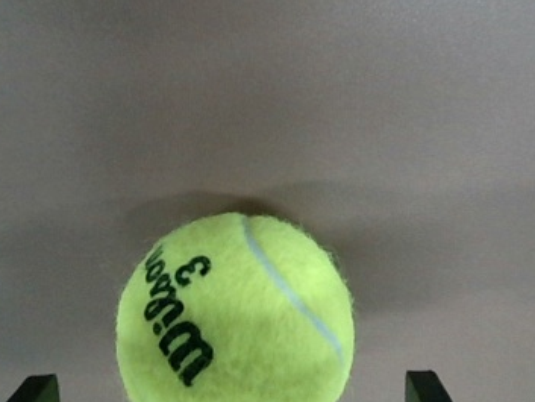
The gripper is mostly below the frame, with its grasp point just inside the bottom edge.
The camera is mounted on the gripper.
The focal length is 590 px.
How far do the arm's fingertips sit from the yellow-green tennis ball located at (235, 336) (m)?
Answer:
0.029 metres
